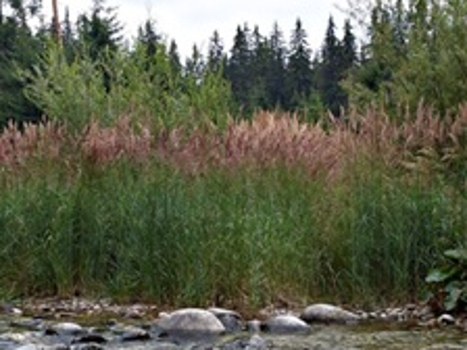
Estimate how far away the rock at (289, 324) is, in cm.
709.4
